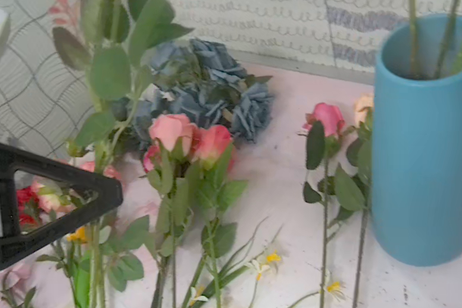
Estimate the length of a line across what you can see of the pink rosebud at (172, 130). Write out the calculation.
Actual size ~ 5.6 cm
Edge pixels: (155, 119), (192, 143)
Size in the image = sqrt((192 - 155)**2 + (143 - 119)**2) = 44 px
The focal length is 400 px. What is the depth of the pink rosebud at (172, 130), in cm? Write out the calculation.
Depth = focal length * actual size / size in the image = 400 * 5.6 / 44 = 50.9 cm
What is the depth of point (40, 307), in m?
0.543
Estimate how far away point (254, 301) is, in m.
0.449
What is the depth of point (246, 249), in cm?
48.7
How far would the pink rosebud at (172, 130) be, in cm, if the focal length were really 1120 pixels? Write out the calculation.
Depth = focal length * actual size / size in the image = 1120 * 5.6 / 44 = 142.5 cm
